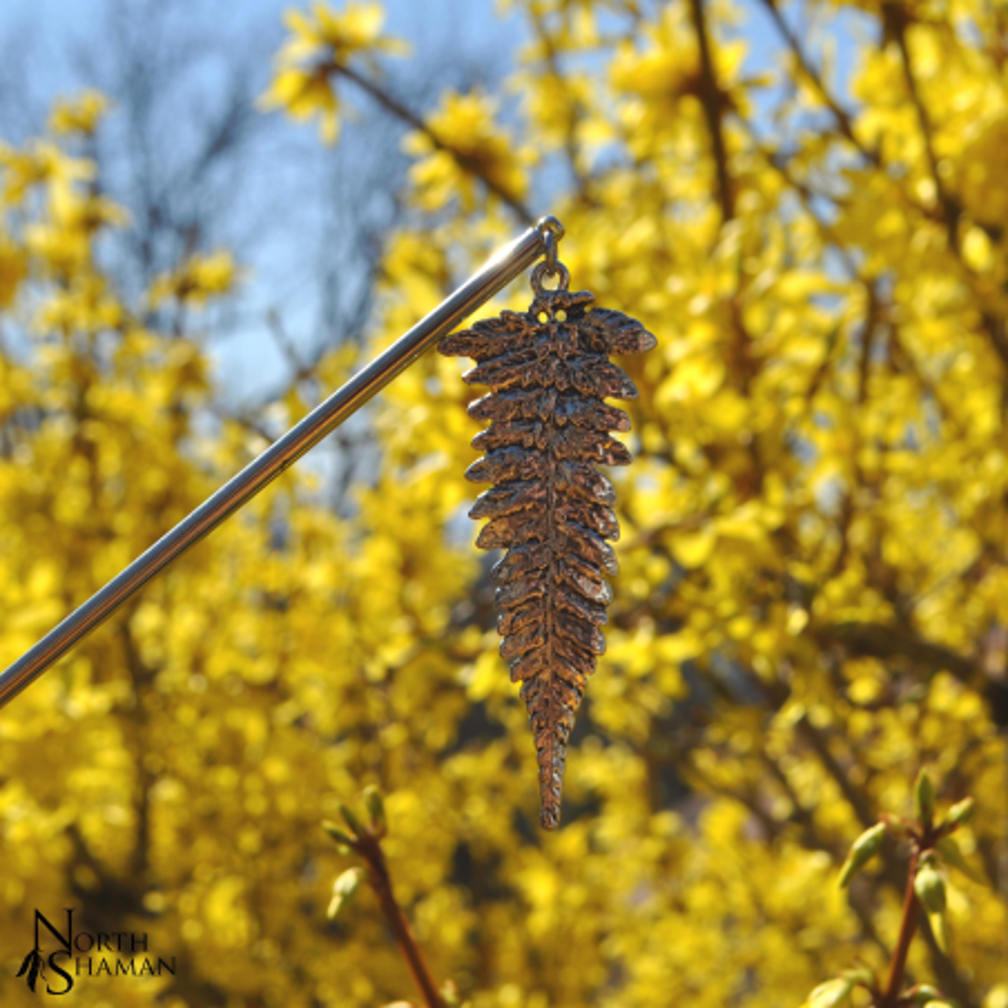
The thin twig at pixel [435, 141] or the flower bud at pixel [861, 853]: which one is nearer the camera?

The flower bud

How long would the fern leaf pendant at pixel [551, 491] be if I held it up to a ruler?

About 0.061 metres

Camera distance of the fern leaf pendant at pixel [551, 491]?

About 0.161 metres

